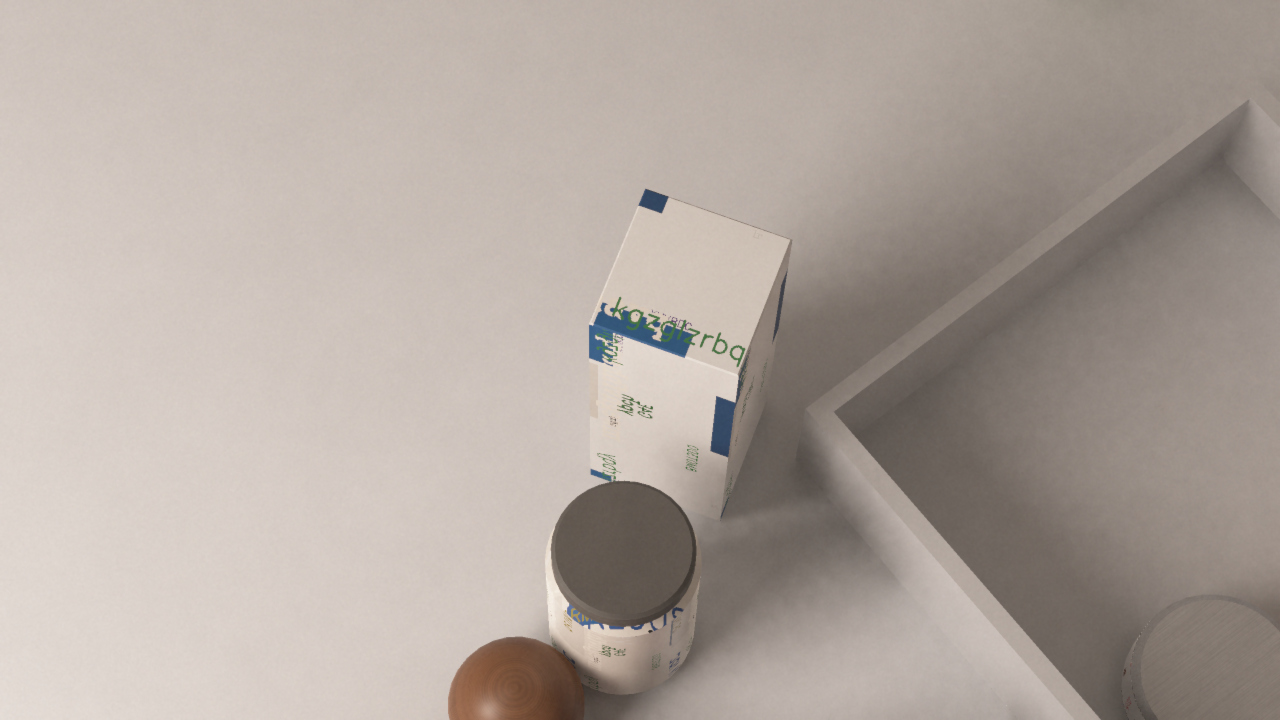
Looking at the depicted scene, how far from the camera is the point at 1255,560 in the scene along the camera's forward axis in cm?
140.3

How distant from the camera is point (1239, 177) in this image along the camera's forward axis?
1.48 metres

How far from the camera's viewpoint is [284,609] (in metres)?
1.39

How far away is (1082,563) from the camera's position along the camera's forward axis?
1.40 meters

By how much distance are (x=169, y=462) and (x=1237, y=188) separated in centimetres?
58.5

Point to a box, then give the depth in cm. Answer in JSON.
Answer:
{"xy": [684, 351], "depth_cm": 122.3}

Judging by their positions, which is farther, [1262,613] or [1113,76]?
[1113,76]

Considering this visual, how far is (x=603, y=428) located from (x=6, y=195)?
365 mm

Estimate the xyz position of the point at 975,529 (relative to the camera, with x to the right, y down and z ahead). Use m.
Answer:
(0.171, 0.087, 1.407)

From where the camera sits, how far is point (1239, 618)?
135.5 centimetres

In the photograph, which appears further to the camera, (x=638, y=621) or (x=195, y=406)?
(x=195, y=406)

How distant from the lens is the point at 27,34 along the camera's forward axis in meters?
1.51

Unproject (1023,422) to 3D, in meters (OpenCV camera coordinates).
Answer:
(0.199, 0.032, 1.429)

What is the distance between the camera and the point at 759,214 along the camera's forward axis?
1.47 meters

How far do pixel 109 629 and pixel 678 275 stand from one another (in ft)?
1.19

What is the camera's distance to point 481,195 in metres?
1.48

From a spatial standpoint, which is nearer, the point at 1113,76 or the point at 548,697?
the point at 548,697

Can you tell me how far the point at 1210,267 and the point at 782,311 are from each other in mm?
229
